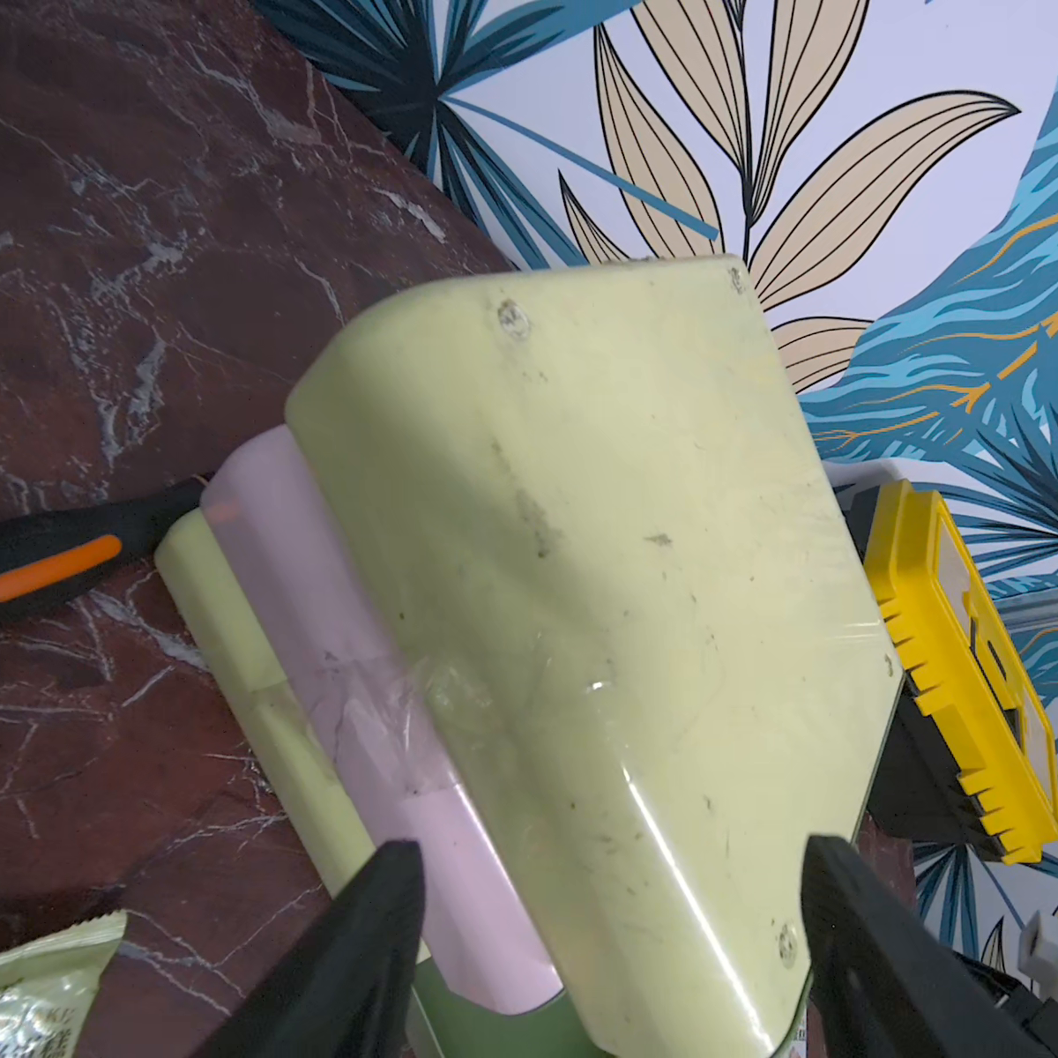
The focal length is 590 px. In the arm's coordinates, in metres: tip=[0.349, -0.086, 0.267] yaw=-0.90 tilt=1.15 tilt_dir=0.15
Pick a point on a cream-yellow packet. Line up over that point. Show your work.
Cream-yellow packet: at (4, 1004)
Where the gripper would land: (169, 843)
Error right in the image ~ -0.038 m
Error up in the image ~ -0.044 m
Image right, in the arm's axes = (cos(yaw), sin(yaw)) = (cos(-0.90), sin(-0.90)) = (0.622, -0.783)
Image up, in the arm's axes = (-sin(yaw), cos(yaw)) = (0.783, 0.622)
Move = error right * image right + error up * image up = -0.038 * (0.622, -0.783) + (-0.044) * (0.783, 0.622) = (-0.058, 0.002) m
Goal = tip + move = (0.349, -0.086) + (-0.058, 0.002) = (0.291, -0.084) m
Distance to move = sqrt((-0.058)**2 + 0.002**2) = 0.058 m
Lined up to begin with (within 0.02 m)? 0.058 >= 0.02, so no
